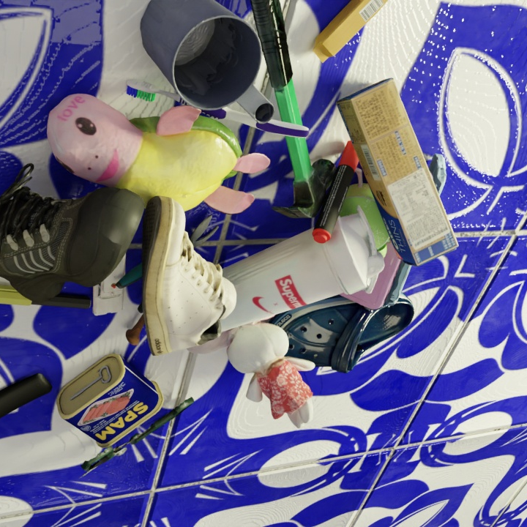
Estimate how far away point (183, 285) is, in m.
0.677
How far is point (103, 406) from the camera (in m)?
0.877
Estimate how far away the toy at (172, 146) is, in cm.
68.8
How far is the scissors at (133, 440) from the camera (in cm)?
93.6
